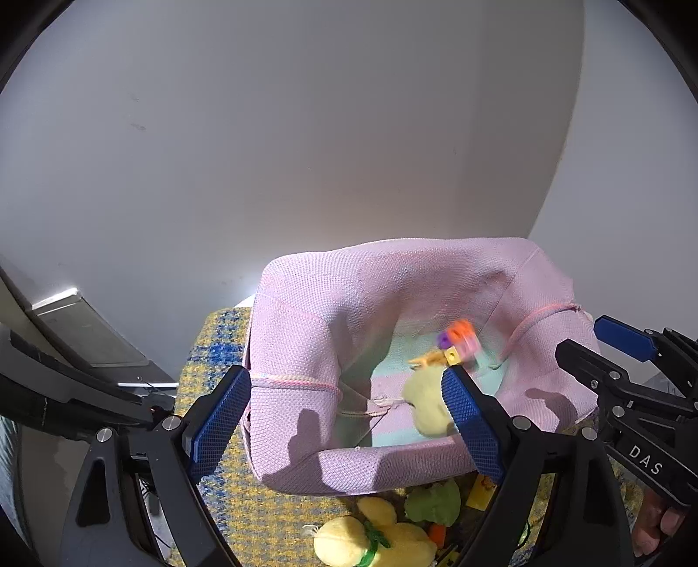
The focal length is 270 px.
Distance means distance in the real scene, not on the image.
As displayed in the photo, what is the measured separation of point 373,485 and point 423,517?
0.15 m

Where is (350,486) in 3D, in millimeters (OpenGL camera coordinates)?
(2, -106, -123)

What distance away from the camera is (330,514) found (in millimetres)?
208

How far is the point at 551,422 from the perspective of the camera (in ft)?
0.43

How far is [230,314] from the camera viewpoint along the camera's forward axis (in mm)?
370

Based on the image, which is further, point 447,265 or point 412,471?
point 447,265

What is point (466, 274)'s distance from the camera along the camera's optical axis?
0.23 metres

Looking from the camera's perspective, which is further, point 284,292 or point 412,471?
point 284,292

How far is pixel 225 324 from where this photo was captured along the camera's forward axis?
35.9 cm

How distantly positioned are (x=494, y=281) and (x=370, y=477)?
0.20m

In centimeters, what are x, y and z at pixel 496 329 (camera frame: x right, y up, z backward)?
(16.7, -3.6, -26.3)

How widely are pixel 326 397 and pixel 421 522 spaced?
190mm

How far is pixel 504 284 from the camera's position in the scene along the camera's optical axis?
0.23 meters

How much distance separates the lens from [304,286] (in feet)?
0.69

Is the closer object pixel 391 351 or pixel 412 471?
pixel 412 471

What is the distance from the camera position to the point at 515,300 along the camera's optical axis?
9.03 inches

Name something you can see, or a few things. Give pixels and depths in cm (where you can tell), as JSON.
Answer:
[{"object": "yellow plush duck", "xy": [375, 537]}, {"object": "pale yellow plush", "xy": [425, 406]}, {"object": "pink fabric basket", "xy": [306, 314], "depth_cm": 19.6}, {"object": "green plush", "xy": [434, 502], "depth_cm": 20.0}, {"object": "small orange-and-purple cube toy", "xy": [458, 343]}, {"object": "yellow block", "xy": [482, 493]}]

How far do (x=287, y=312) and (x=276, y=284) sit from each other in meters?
0.03
